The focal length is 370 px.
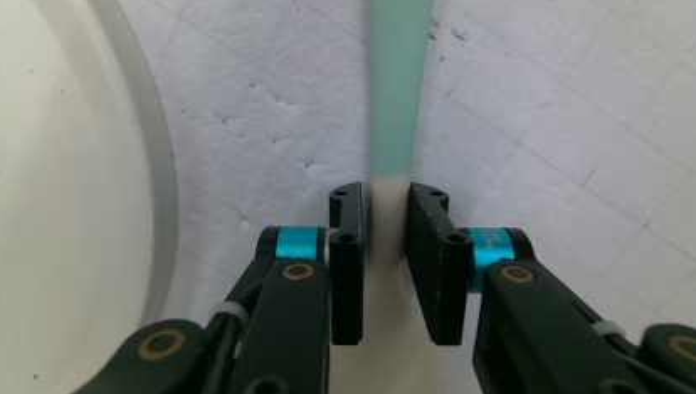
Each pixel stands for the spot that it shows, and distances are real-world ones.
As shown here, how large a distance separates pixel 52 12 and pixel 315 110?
6.4cm

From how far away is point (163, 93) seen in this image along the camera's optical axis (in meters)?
0.098

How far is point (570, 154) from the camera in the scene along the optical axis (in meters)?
0.102

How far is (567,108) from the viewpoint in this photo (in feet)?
0.324

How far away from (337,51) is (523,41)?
0.160 feet

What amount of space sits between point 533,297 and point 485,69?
61 mm

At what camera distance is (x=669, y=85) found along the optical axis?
97 mm

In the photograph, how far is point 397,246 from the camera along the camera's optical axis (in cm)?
9.4

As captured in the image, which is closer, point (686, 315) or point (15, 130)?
point (15, 130)

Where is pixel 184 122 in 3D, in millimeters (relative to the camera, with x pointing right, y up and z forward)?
(-45, 21, 101)

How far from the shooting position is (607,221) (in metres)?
0.107

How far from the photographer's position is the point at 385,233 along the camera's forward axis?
0.303 feet

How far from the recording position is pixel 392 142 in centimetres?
9.9

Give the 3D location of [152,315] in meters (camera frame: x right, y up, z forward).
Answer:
(-0.060, -0.036, 0.111)

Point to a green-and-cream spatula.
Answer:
(399,96)

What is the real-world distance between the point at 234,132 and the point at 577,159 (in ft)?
0.317

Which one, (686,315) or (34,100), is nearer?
(34,100)
